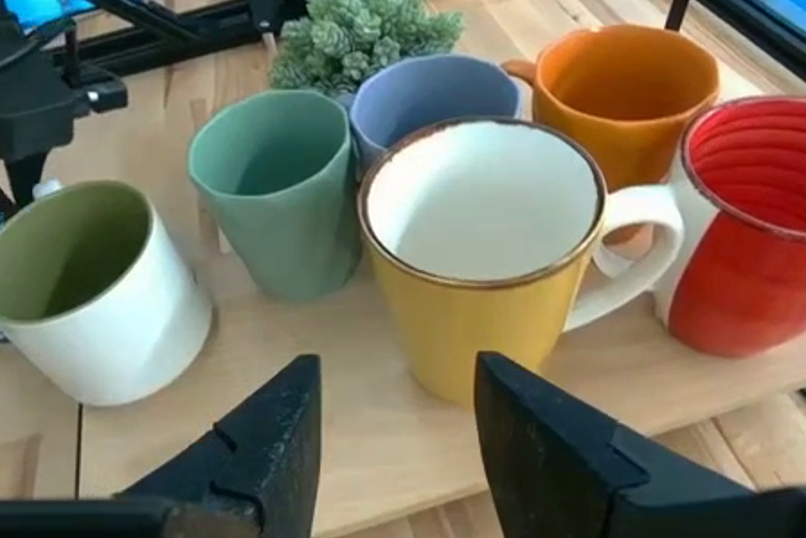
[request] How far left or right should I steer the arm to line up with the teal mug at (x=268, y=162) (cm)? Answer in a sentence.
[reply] Measured sideways from the fingers, the position of the teal mug at (x=268, y=162) is 5.7 cm left.
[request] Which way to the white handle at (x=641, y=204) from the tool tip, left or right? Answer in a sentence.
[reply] Relative to the gripper, the white handle at (x=641, y=204) is on the right.
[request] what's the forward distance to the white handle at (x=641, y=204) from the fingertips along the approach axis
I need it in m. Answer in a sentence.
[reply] The forward distance from the fingertips along the tool axis to the white handle at (x=641, y=204) is 0.145 m.
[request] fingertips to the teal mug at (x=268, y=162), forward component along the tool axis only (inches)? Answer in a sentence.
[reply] Ignoring sideways offset, the teal mug at (x=268, y=162) is ahead of the fingertips along the gripper's axis by 10.1 in.
